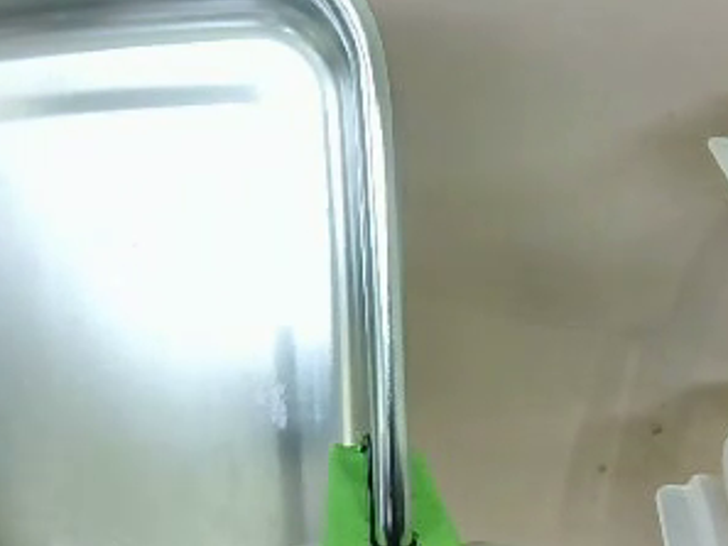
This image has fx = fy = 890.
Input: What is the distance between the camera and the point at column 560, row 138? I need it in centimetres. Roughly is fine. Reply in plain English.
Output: Maybe 32 cm.
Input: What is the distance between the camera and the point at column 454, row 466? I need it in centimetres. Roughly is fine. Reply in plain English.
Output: Looks like 34 cm.
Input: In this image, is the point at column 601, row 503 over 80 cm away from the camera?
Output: No
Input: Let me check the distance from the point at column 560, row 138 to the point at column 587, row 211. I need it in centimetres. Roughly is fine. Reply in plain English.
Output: About 3 cm apart.
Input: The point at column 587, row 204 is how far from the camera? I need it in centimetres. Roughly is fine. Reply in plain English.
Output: Its depth is about 32 cm.
